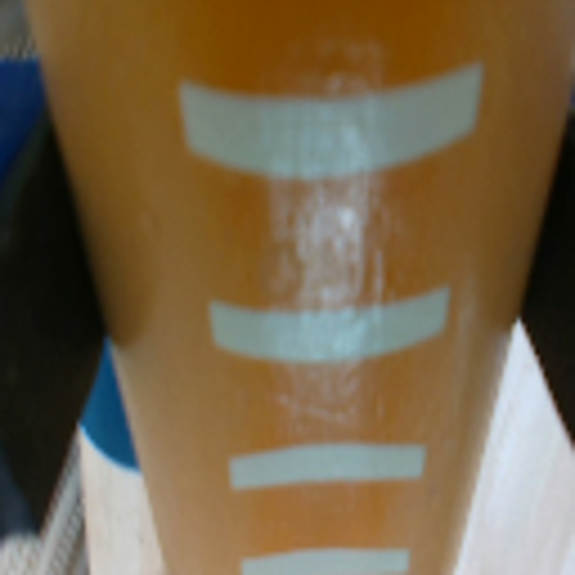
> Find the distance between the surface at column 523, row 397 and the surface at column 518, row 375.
1.6 centimeters.
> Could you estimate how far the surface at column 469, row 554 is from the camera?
49.3 centimeters.
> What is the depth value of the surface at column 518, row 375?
41.5 centimeters.
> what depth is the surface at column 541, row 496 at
45.6 centimeters.
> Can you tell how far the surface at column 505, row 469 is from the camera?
45.1 centimeters.
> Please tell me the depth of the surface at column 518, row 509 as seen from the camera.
46.5 centimeters.
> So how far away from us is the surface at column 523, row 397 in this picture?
42.2 centimeters.
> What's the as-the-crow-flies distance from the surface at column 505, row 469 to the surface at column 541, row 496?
3.6 centimeters.
